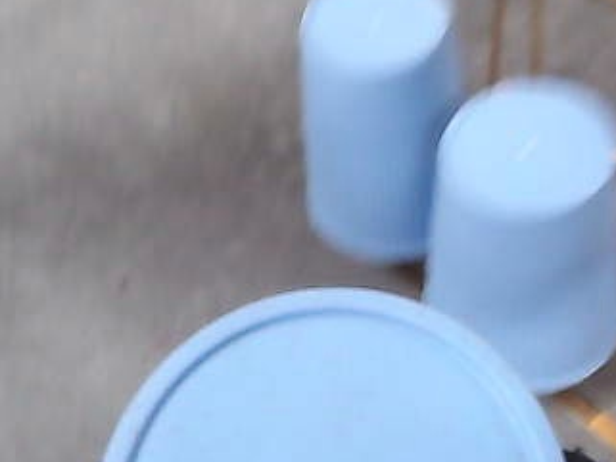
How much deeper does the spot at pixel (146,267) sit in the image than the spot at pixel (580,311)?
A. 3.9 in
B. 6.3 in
B
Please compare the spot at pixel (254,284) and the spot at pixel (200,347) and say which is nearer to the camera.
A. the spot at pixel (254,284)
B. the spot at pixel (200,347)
B
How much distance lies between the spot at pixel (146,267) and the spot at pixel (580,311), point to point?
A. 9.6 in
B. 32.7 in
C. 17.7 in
A
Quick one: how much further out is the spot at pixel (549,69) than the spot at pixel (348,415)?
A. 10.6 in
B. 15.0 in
B
